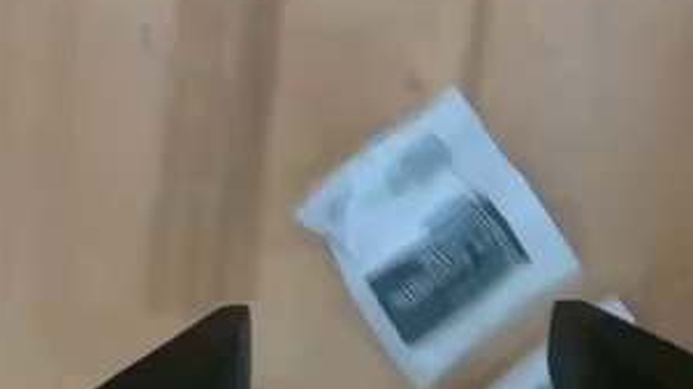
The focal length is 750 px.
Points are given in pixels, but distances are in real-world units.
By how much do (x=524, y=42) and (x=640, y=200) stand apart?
0.150 ft

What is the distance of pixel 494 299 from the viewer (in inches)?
6.96

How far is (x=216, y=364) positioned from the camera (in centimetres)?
8.2

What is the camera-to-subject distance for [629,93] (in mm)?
172

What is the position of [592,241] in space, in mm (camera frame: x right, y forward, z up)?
(58, 177, -11)

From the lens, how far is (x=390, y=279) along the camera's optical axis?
17.4 centimetres

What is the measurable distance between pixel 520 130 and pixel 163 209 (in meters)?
0.085

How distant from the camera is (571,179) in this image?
0.574 ft

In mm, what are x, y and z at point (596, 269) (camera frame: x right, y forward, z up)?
(59, 178, -18)

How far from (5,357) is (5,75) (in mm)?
68

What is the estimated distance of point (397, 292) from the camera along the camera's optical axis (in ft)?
0.573

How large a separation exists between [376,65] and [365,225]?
0.120 ft

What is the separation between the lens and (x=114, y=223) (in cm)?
17.5

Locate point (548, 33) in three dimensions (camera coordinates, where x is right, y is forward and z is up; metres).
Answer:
(0.045, 0.170, 0.036)

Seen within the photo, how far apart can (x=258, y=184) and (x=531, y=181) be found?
0.208 ft

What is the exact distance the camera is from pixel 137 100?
17.1cm

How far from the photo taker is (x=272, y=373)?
0.591ft

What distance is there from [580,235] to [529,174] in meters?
0.019
